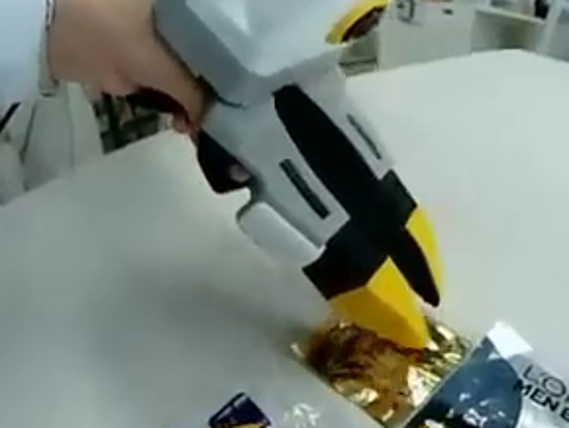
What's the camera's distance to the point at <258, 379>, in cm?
18.0 centimetres

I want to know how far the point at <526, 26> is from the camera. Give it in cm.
204.1 centimetres

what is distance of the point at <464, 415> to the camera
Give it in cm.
14.4 centimetres

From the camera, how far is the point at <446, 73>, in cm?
64.1 centimetres

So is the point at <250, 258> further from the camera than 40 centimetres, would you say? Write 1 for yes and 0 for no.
0

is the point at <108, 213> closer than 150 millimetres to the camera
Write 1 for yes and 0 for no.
0

